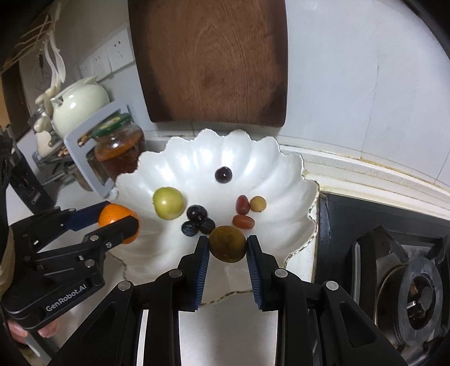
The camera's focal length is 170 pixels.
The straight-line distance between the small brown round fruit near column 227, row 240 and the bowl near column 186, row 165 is 22.7 cm.
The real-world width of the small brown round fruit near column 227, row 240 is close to 2.5 cm.
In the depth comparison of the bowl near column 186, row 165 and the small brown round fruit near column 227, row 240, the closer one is the small brown round fruit.
